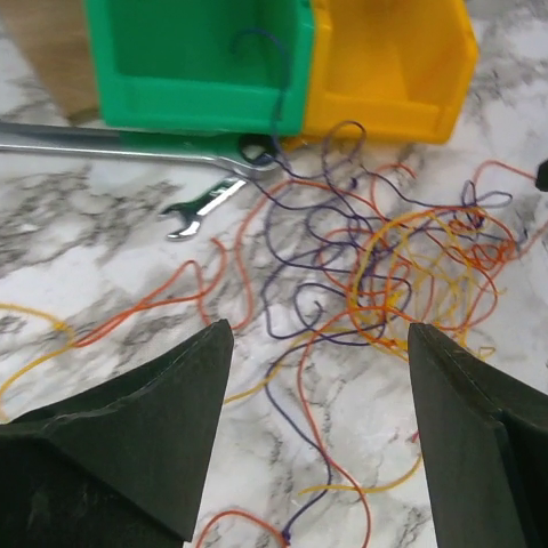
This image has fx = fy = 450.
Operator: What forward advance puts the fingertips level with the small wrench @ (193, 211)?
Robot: Roughly 141 mm
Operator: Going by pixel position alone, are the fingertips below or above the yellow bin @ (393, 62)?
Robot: Below
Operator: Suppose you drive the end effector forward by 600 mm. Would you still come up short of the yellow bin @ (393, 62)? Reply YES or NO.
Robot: NO
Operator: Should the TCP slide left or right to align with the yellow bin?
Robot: Right
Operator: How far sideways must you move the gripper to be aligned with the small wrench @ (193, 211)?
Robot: 91 mm to the left
